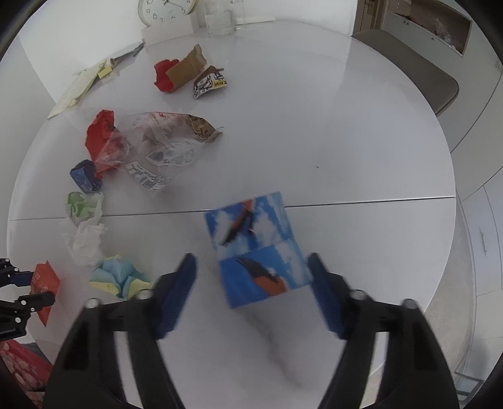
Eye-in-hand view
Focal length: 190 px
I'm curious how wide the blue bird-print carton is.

0.046 m.

